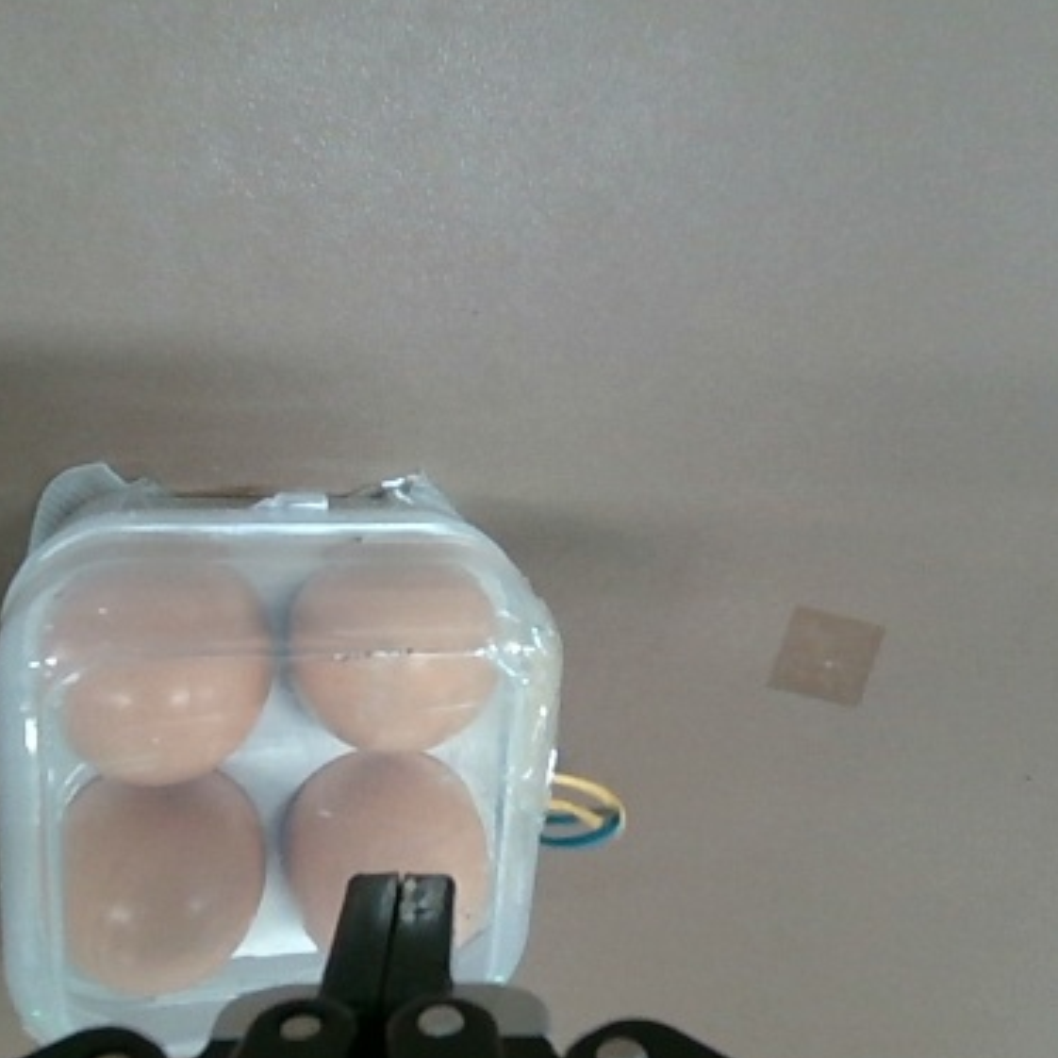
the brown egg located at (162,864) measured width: 4 centimetres
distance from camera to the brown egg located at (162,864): 21 centimetres
